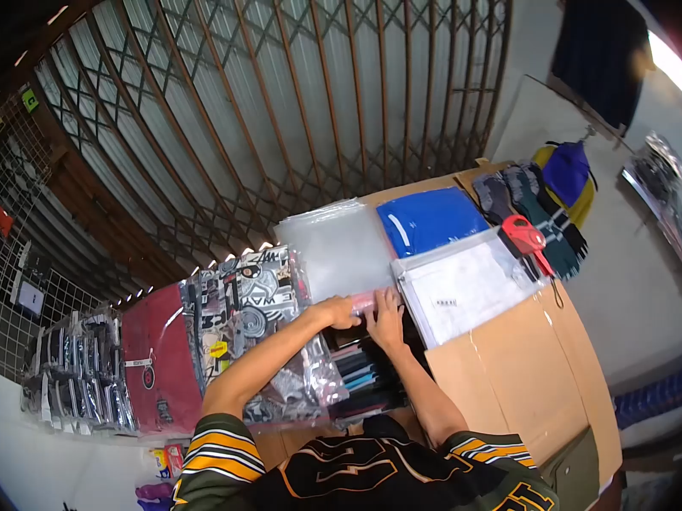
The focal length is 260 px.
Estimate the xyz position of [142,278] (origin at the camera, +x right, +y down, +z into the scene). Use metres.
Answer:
(-1.721, 0.192, 1.793)

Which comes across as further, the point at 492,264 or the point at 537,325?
the point at 492,264

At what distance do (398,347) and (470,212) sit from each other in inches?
23.51

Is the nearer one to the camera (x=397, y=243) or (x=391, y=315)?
(x=391, y=315)

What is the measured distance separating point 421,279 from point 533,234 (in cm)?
41.1

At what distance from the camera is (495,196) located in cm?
85.4

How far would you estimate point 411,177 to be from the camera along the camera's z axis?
1.77 m

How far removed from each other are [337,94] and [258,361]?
1394 mm

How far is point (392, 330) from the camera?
587 millimetres

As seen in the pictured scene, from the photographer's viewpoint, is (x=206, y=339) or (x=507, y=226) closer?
(x=206, y=339)

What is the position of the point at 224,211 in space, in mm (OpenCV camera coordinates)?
(-759, -293, 1580)

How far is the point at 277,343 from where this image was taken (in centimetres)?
44.1

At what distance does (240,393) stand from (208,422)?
76 mm

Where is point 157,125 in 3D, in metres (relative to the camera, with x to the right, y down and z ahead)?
(-0.932, -0.676, 0.969)

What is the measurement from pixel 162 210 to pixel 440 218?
5.179 ft

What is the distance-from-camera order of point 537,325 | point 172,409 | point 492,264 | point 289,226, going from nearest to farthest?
point 172,409, point 537,325, point 492,264, point 289,226

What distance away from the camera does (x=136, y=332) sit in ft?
1.59

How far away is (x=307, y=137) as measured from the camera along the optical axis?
1.32m

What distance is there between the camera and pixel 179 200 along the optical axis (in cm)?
135.0

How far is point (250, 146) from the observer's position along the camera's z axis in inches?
50.30

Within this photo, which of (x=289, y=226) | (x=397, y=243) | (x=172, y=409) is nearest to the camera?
(x=172, y=409)

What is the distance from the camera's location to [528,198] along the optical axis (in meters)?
0.82

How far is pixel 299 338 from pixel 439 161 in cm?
173.5
